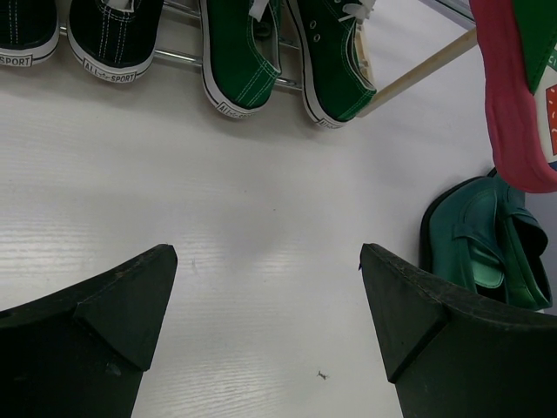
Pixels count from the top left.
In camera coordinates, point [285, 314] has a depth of 14 inches.
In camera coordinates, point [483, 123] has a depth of 26 inches.
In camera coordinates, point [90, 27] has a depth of 9 inches.
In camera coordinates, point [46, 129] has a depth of 11 inches.
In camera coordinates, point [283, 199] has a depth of 15 inches.
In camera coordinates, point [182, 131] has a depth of 13 inches.
